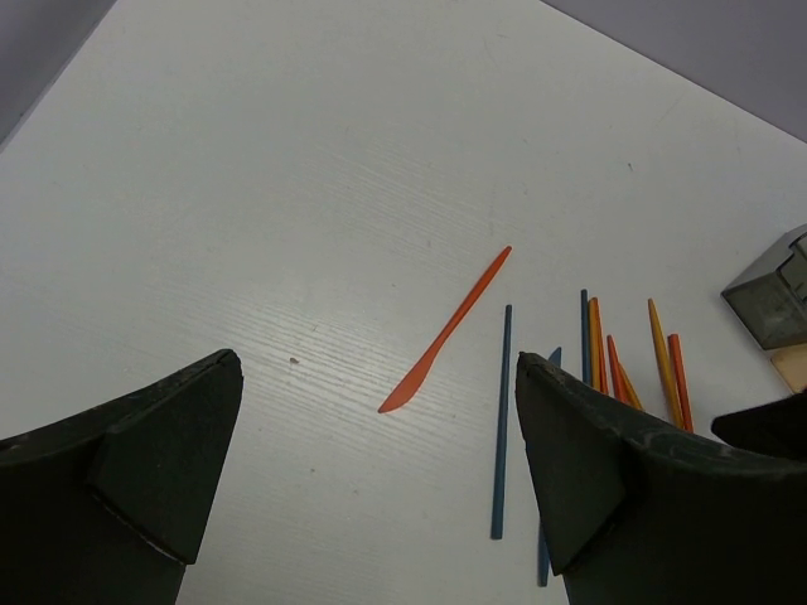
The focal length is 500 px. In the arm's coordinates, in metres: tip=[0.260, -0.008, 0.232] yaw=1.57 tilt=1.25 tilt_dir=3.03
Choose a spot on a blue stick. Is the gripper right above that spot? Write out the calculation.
Blue stick: at (497, 523)
Spot straight below the gripper: (292, 433)
Offset right in the image ≈ 0.155 m
Offset up in the image ≈ -0.062 m
Image right, in the arm's axes = (cos(yaw), sin(yaw)) = (cos(1.57), sin(1.57)) = (0.001, 1.000)
Image up, in the arm's axes = (-sin(yaw), cos(yaw)) = (-1.000, 0.001)
Move = offset right * image right + offset up * image up = 0.155 * (0.001, 1.000) + (-0.062) * (-1.000, 0.001) = (0.062, 0.155) m
New position = tip + move = (0.260, -0.008) + (0.062, 0.155) = (0.322, 0.147) m
Distance to move = sqrt(0.062^2 + 0.155^2) = 0.167 m
Lined up (within 0.02 m)? 0.167 >= 0.02, so no
